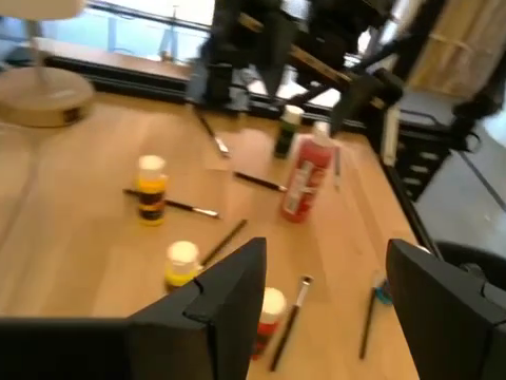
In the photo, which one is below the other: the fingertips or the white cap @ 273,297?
the white cap @ 273,297
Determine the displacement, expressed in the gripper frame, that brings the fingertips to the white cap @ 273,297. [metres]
left: 0.030, down: 0.147, forward: 0.173
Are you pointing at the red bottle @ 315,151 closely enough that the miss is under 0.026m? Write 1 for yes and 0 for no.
0
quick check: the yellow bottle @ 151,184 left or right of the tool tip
left
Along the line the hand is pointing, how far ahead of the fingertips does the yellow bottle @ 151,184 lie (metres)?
0.297
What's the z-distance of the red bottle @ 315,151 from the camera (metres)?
0.458
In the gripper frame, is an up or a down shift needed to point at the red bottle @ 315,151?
down
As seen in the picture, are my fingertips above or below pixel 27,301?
above
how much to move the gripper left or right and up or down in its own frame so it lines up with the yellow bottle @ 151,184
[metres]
left: 0.186, down: 0.076
